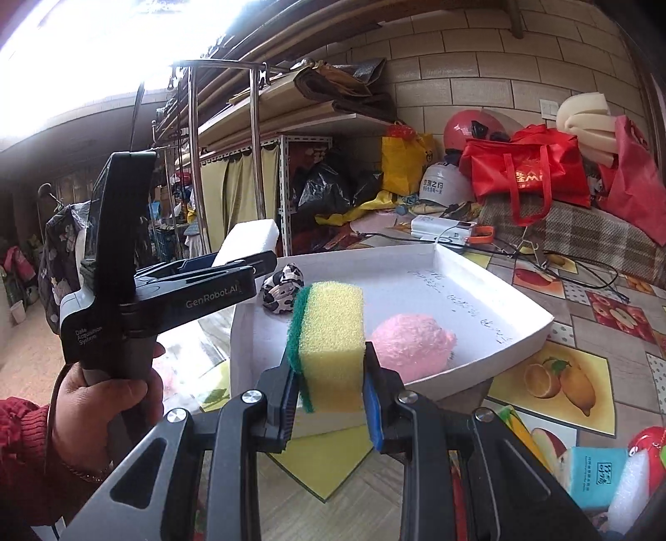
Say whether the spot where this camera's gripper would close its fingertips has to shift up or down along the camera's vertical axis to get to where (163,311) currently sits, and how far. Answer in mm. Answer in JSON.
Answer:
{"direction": "up", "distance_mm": 22}

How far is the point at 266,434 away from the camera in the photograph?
0.215 ft

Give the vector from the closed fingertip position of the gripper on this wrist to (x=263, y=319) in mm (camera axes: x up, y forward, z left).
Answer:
(-7, 166, 80)

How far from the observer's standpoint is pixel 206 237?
29.40 inches

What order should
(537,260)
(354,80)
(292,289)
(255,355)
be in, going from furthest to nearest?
1. (354,80)
2. (537,260)
3. (292,289)
4. (255,355)

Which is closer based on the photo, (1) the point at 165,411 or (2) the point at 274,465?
(2) the point at 274,465

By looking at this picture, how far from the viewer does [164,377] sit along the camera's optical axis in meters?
0.210

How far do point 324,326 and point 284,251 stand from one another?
3.461 feet

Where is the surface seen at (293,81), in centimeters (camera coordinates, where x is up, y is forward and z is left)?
(59.6, 58.6, 11.0)

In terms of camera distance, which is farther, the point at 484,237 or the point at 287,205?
the point at 287,205

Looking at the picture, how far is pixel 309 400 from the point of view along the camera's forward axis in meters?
0.102

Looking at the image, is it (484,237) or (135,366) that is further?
(484,237)

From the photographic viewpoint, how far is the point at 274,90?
64.6 centimetres

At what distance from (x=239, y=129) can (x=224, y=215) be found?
0.567m

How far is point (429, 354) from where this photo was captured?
18.2 centimetres

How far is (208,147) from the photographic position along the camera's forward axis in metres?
1.228

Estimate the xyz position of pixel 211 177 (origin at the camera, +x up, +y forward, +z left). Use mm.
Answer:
(660, 1398, 746)

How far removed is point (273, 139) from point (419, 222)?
759mm

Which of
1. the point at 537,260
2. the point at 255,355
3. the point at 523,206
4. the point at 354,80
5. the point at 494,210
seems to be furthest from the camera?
the point at 354,80

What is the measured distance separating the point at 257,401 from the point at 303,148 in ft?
3.824

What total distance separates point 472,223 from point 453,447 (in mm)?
593

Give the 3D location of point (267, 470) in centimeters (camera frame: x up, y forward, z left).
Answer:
(-12.8, 13.7, 4.3)

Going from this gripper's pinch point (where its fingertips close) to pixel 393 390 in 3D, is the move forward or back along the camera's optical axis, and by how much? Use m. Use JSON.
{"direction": "back", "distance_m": 0.045}

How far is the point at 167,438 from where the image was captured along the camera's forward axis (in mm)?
53

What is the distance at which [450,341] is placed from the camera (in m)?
0.194

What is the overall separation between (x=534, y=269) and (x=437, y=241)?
0.223 m

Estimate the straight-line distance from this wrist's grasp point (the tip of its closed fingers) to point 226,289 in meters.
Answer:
0.070
